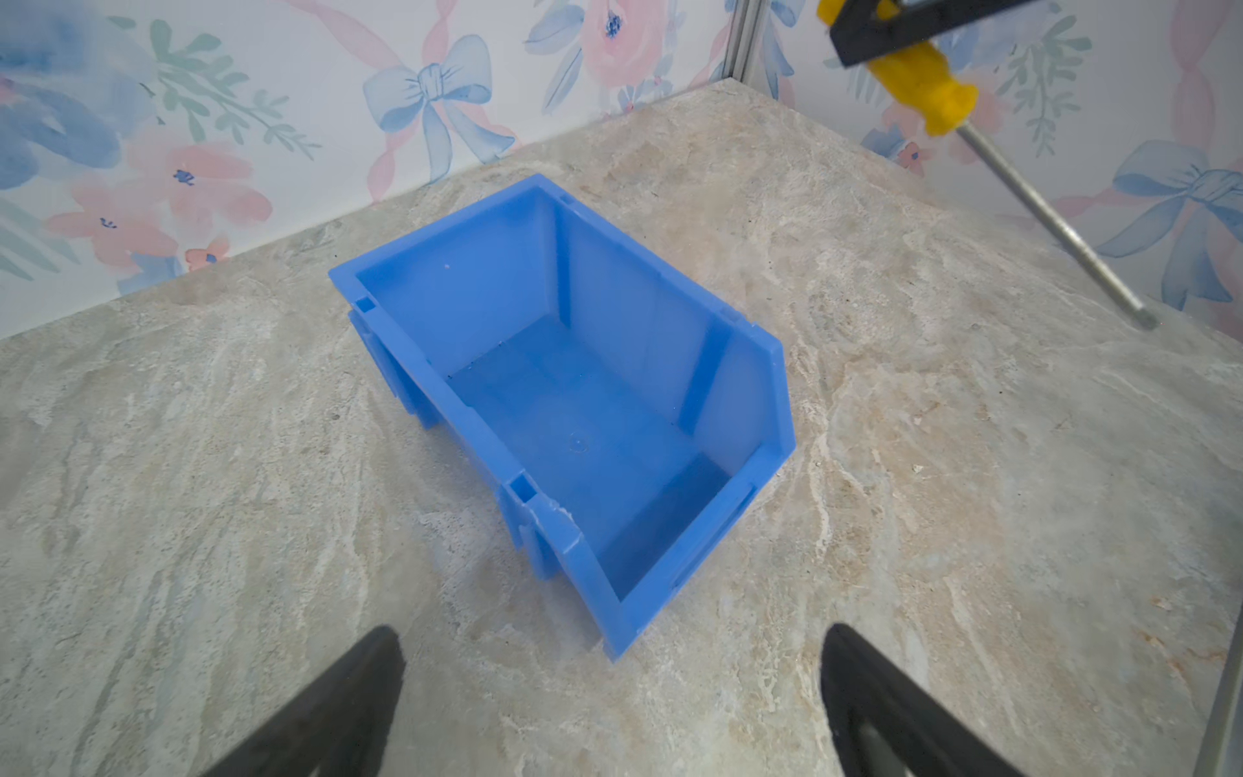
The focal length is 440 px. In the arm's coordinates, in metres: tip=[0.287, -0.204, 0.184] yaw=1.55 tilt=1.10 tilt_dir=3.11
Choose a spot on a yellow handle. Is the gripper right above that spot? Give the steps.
Yellow handle: at (913, 71)
Going straight down, the gripper lands at: (602, 704)
Error right in the image: about 0.112 m
Error up in the image: about 0.167 m
Image right, in the arm's axes = (cos(yaw), sin(yaw)) = (cos(1.55), sin(1.55)) = (0.021, 1.000)
Image up, in the arm's axes = (-sin(yaw), cos(yaw)) = (-1.000, 0.021)
Move = error right * image right + error up * image up = 0.112 * (0.021, 1.000) + 0.167 * (-1.000, 0.021) = (-0.165, 0.116) m
Goal = tip + move = (0.287, -0.204) + (-0.165, 0.116) = (0.122, -0.088) m
Distance to move = sqrt((-0.165)^2 + 0.116^2) = 0.202 m
Lined up (within 0.02 m)? 0.202 >= 0.02, so no
